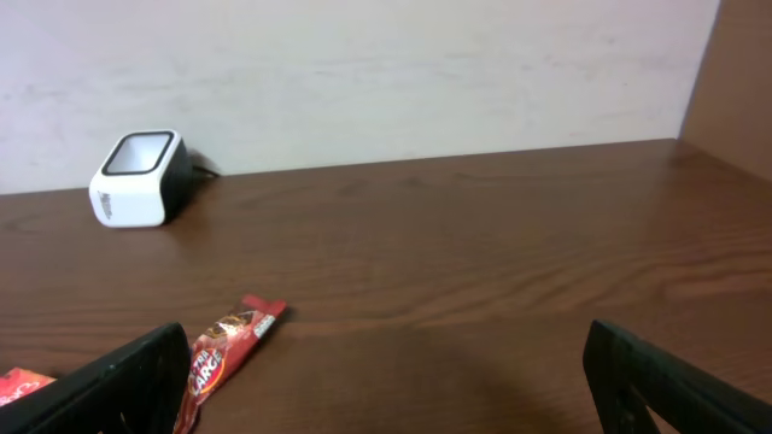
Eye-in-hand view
How far would my fingertips travel in a straight line to get to the packet at (221, 349)? In centimetres, please.
=> About 22.6 cm
